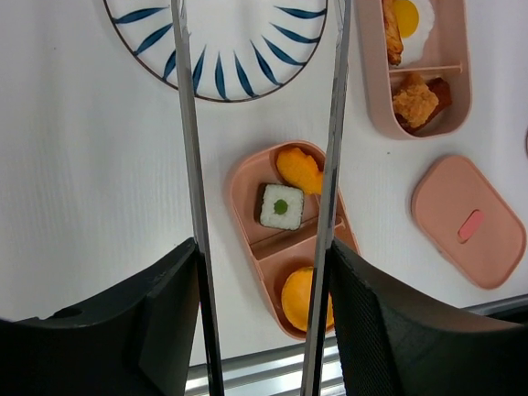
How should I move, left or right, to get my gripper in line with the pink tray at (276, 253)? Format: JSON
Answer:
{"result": "right"}
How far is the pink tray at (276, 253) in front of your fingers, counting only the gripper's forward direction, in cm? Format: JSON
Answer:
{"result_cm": 9.4}
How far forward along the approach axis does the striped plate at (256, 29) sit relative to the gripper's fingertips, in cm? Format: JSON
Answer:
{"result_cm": 25.5}
